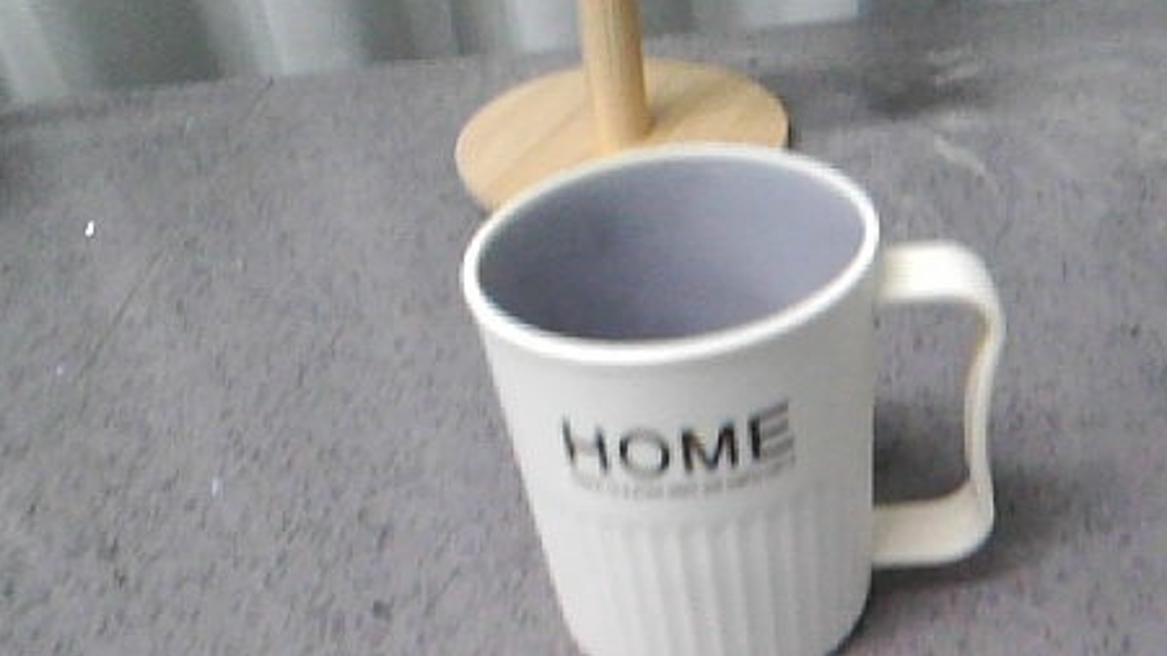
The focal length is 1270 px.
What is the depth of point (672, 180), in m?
0.276
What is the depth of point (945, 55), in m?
0.562
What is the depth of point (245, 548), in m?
0.340
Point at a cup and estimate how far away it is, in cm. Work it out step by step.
Pixel: (678, 302)
Opposite edges: (686, 146), (836, 648)
Size in pixels = √((836 − 686)² + (648 − 146)²) = 524 px
True size ≈ 11.5 cm
Distance from the camera = focal length × true size ÷ size in pixels = 1270 × 11.5 ÷ 524 = 27.9 cm
